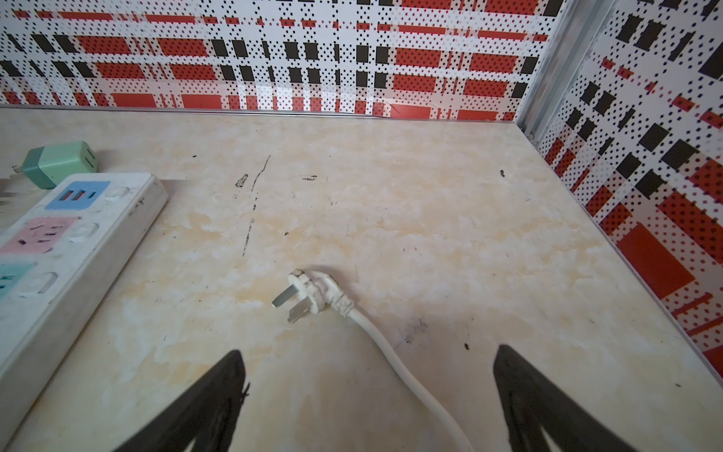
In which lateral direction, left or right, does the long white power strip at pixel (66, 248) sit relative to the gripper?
Left
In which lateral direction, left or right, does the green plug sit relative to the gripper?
Left
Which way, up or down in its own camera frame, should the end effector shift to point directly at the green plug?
Up
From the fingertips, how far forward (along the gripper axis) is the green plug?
~0.211 m
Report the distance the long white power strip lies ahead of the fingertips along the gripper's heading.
~0.098 m
